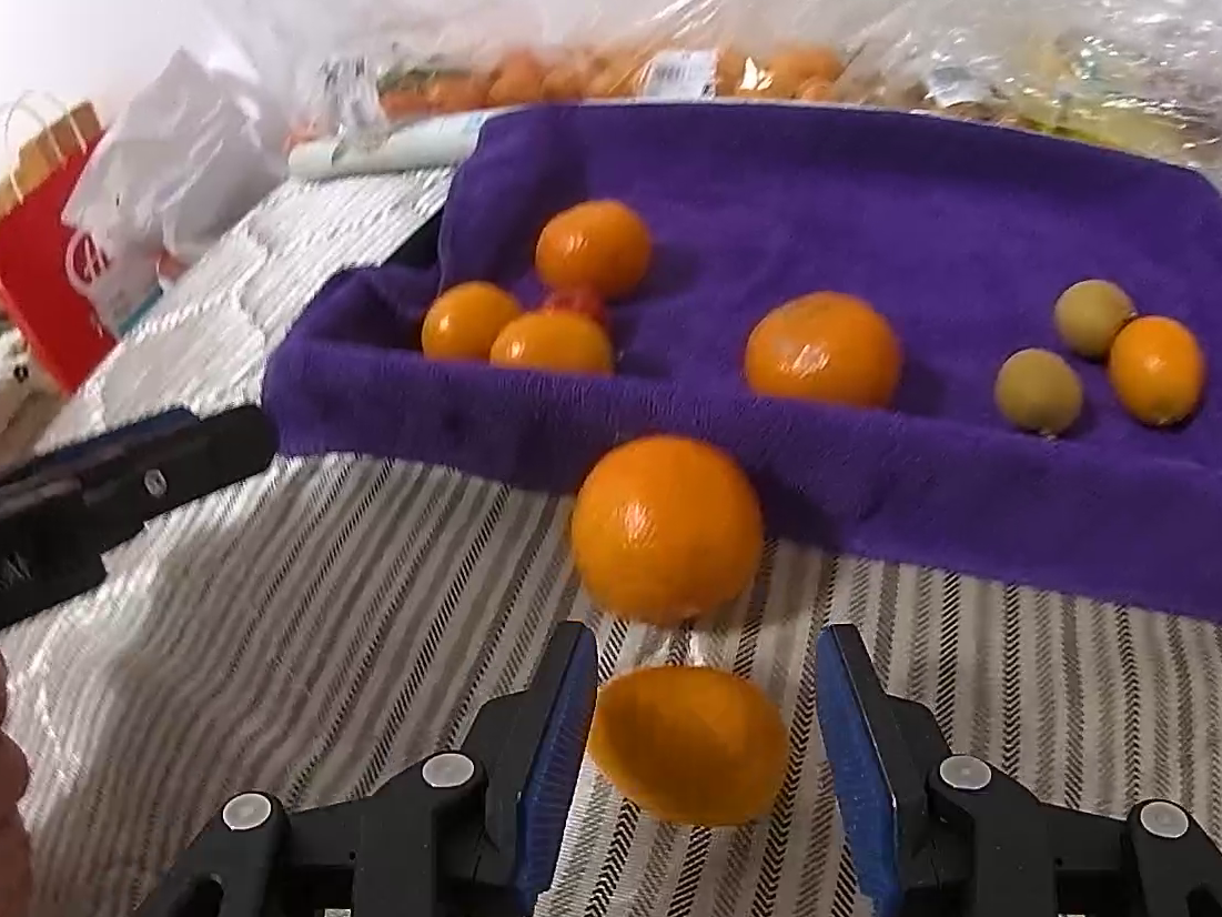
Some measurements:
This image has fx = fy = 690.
Does the larger orange seen at (667, 528) stay within the width that fits between gripper fingers opened to 4 inches? -> yep
To reach the larger orange seen at (667, 528) in this image, which way should the small orange seen at (688, 745) go vertically? -> up
